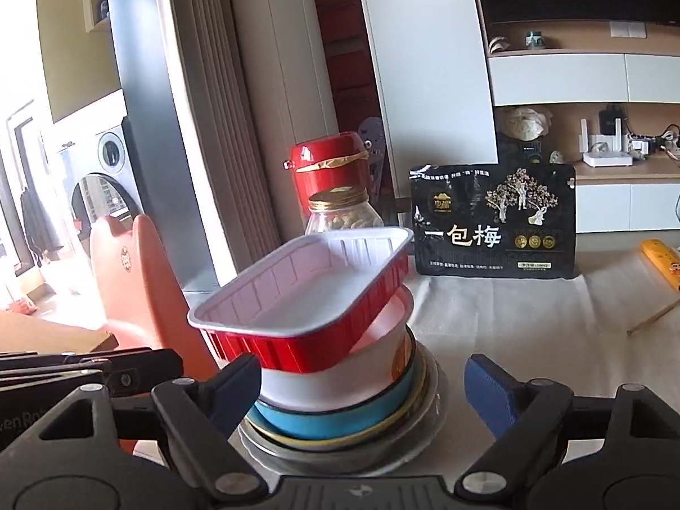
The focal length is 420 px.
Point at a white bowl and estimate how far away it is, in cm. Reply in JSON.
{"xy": [346, 365], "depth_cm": 25.9}
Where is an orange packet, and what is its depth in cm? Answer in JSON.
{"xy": [672, 267], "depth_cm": 47.9}
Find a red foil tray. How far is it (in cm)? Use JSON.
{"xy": [301, 298], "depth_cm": 35.1}
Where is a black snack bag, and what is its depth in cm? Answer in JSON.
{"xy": [495, 230], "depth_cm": 57.8}
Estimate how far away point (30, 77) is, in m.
1.569
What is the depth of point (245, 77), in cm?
162.4
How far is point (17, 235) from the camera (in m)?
2.120
